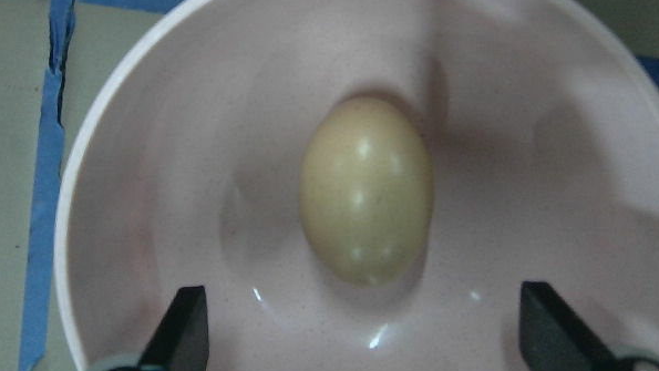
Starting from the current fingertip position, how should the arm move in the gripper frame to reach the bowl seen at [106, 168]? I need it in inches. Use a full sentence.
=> Reaching the bowl means the fingers travel 2.6 in to the left, 1.9 in up and 1.1 in back.
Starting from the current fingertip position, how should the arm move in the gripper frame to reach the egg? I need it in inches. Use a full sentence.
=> Reaching the egg means the fingers travel 0.1 in to the right, 1.4 in up and 0.2 in back.
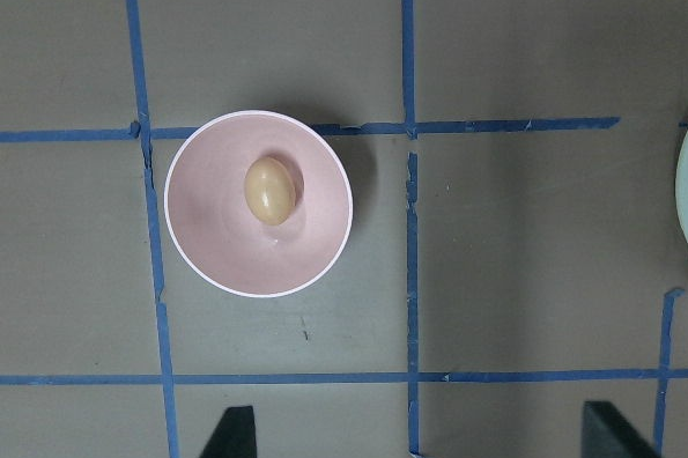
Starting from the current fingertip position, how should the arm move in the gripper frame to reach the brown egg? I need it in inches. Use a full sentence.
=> Reaching the brown egg means the fingers travel 3.9 in to the left, 2.2 in up and 11.9 in forward.
